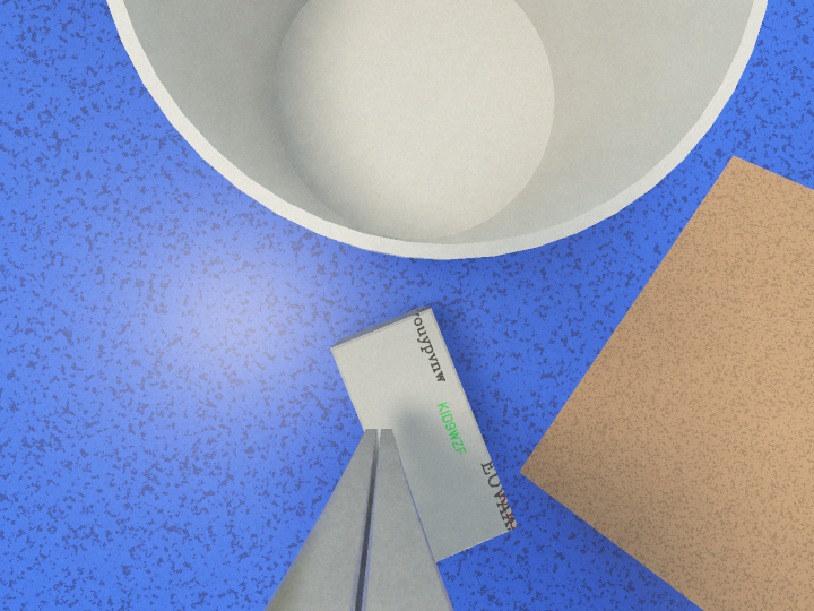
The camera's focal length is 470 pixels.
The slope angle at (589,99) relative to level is 81°.
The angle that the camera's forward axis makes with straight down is 3°.
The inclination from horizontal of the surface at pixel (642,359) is 22°.
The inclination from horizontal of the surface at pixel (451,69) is 0°.
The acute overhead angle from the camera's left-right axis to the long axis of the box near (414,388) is 68°.
